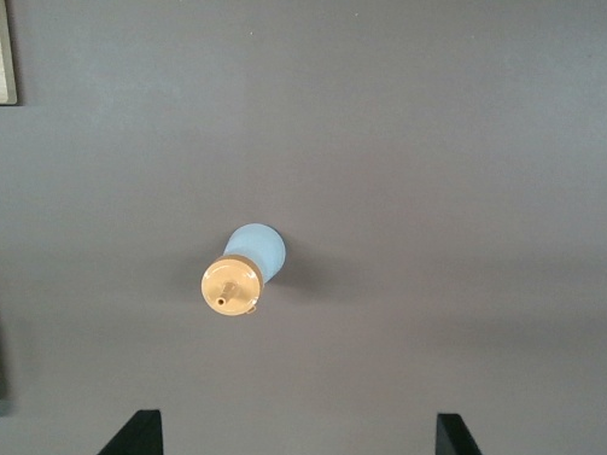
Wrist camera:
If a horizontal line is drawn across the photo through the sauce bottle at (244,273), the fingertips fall below it.
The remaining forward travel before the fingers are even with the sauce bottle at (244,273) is 0.252 m.
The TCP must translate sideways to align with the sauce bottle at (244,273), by 0.065 m to the left.
